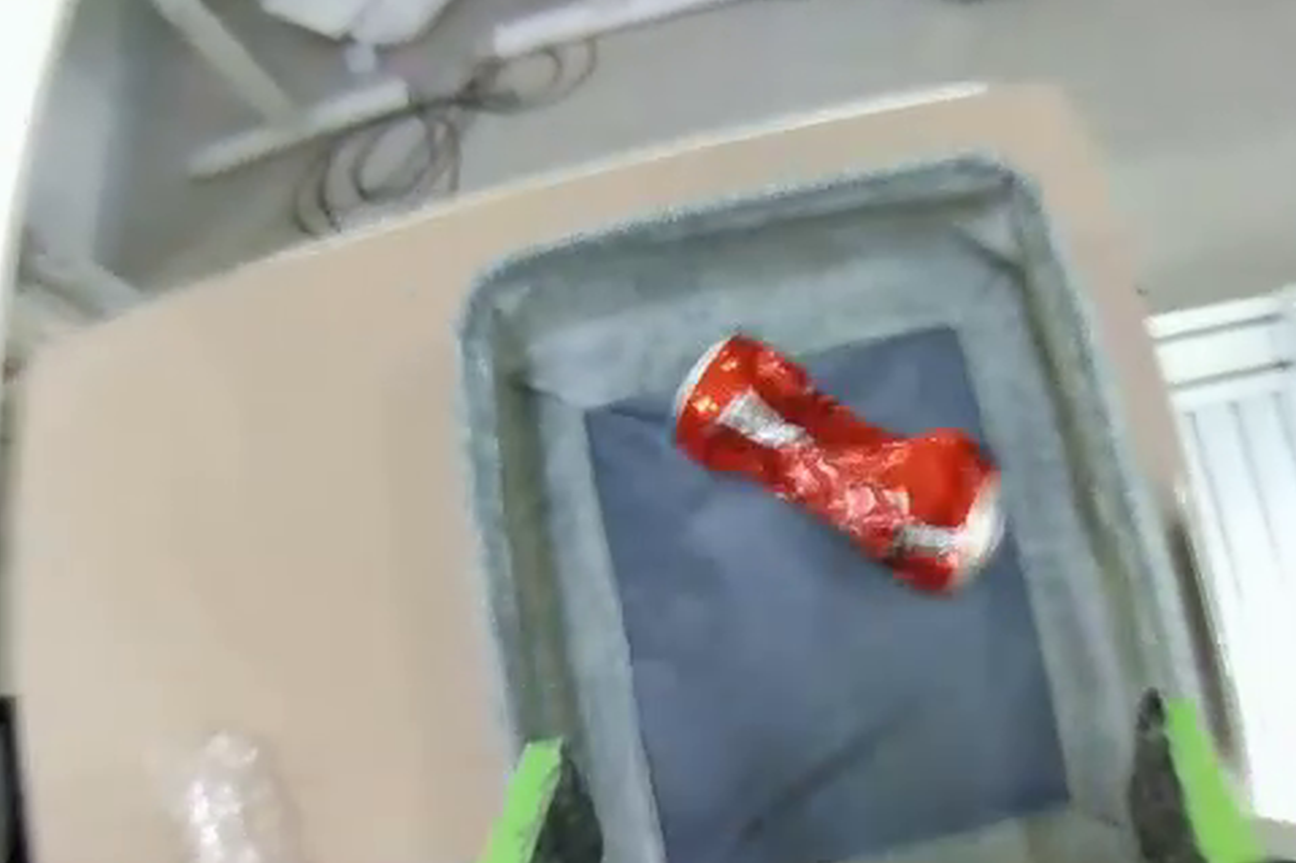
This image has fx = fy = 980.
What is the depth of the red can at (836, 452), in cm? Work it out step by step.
Actual size ≈ 12.8 cm
Endpoints: (694, 370), (997, 544)
Size in the image = √((997 − 694)² + (544 − 370)²) = 349 px
Depth = focal length × actual size / size in the image = 980 × 12.8 / 349 = 35.9 cm
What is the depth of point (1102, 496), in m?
0.329
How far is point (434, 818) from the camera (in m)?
0.396
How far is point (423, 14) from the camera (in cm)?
153.4
